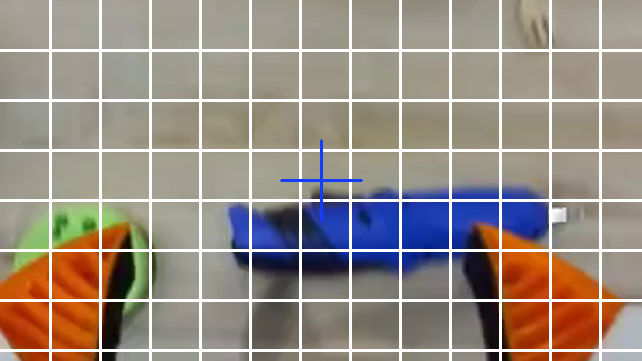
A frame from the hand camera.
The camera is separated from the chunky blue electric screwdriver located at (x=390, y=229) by 41 centimeters.
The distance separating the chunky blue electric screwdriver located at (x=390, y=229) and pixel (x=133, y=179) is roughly 19 centimeters.
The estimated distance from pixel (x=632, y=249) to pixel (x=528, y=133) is 10 centimeters.
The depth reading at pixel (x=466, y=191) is 43 centimeters.
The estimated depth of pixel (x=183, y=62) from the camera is 49 centimeters.
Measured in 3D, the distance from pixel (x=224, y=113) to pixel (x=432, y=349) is 22 centimeters.
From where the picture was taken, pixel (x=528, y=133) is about 48 centimeters away.
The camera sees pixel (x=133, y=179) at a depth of 46 centimeters.
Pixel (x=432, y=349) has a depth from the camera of 43 centimeters.
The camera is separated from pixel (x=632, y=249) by 45 centimeters.
